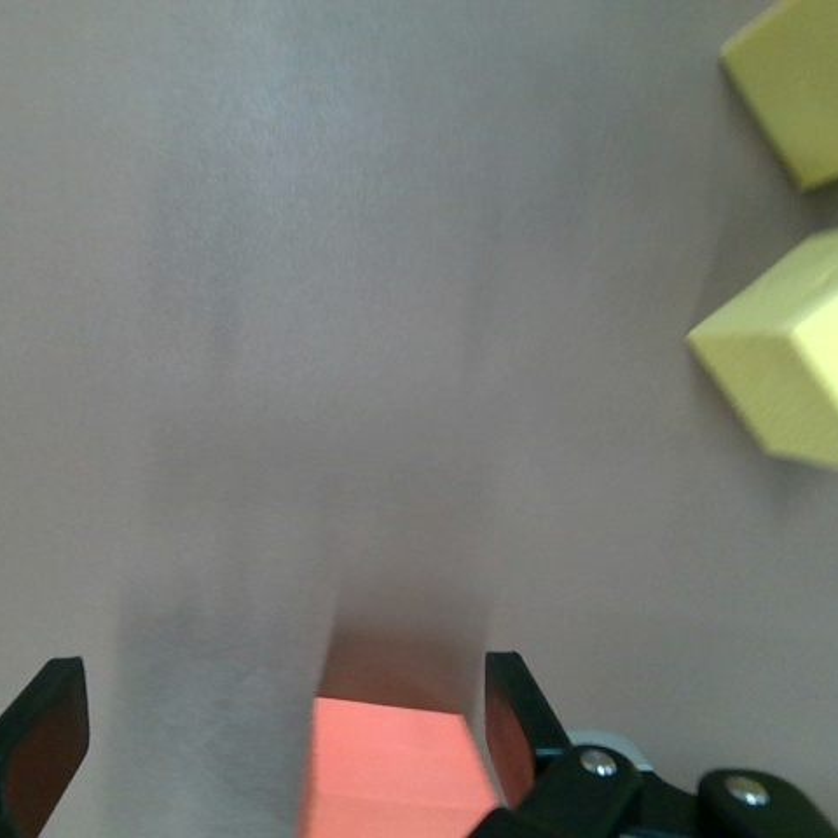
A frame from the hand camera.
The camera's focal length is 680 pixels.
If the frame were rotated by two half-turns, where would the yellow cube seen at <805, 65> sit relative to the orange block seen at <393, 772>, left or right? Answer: Right.
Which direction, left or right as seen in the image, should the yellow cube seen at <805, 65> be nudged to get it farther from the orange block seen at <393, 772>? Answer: Right.
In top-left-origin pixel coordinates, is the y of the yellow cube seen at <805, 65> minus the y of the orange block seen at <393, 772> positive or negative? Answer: Negative.
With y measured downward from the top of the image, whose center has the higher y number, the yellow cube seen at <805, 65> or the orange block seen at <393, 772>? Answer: The orange block.
